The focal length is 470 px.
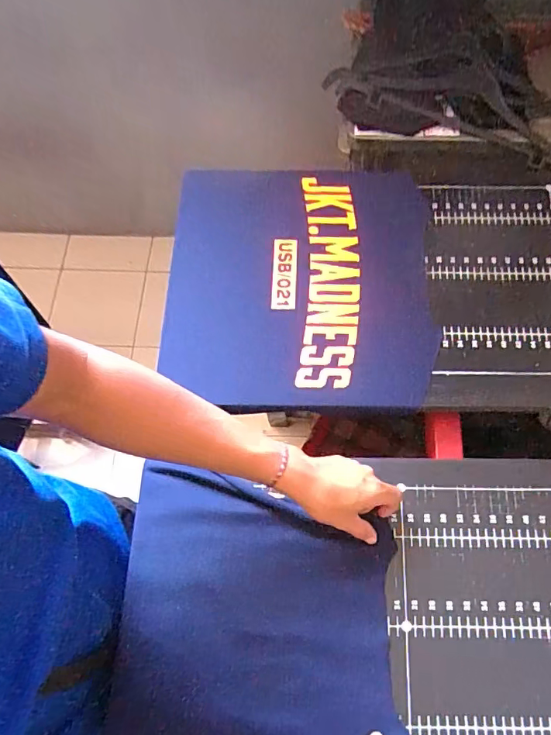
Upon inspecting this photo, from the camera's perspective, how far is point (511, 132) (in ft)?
2.91

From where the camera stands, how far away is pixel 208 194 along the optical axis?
820 millimetres

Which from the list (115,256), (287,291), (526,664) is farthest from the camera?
(115,256)

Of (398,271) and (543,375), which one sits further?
(398,271)

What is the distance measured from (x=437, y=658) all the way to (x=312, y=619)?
0.15m

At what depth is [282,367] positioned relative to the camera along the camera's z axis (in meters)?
0.65

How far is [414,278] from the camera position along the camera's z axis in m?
0.70

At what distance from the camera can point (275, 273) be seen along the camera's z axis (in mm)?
727

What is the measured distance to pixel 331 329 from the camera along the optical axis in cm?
67.3

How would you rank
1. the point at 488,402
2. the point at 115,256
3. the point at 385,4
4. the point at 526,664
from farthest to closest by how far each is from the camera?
the point at 115,256 > the point at 385,4 > the point at 488,402 > the point at 526,664

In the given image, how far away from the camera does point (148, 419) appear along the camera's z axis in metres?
0.43

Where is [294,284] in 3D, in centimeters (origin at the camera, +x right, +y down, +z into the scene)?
(3.5, -11.4, 71.8)

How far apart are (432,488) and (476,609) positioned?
14.7cm

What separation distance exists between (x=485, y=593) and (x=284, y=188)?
2.177ft

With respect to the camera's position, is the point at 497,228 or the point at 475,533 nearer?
the point at 475,533

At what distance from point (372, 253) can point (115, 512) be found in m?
0.52

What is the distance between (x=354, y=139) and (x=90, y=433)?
754 millimetres

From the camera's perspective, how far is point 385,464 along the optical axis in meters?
0.56

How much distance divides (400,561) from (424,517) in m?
0.06

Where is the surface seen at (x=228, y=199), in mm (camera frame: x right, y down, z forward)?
(-65, -256, 815)

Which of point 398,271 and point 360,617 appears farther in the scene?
point 398,271

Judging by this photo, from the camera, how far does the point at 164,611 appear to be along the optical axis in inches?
20.87

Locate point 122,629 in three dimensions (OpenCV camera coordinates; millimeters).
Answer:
(-171, 302, 522)
